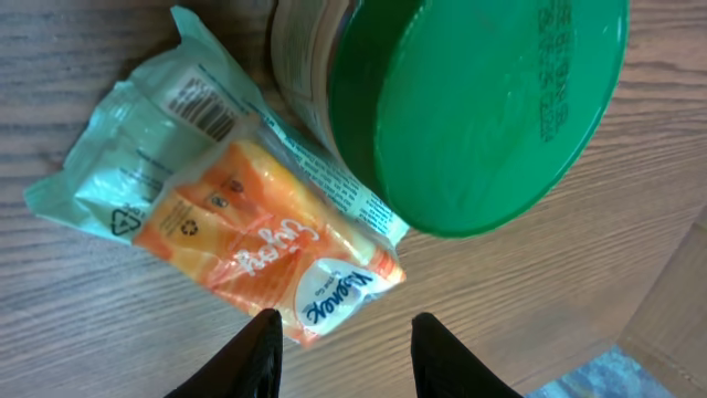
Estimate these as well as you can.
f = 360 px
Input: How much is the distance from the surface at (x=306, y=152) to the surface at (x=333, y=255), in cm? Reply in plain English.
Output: Going straight from the surface at (x=306, y=152) to the surface at (x=333, y=255) covers 4.0 centimetres.
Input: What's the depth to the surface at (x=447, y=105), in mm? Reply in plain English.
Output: The camera sees the surface at (x=447, y=105) at a depth of 73 millimetres.
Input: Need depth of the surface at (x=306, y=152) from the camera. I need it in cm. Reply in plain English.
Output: The surface at (x=306, y=152) lies at roughly 13.3 centimetres from the camera.
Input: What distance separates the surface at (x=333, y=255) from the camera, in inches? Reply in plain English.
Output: The surface at (x=333, y=255) lies at roughly 4.6 inches from the camera.
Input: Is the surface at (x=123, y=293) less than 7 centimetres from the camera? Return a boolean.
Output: False
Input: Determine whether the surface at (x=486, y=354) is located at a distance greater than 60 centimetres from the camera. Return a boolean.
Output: False
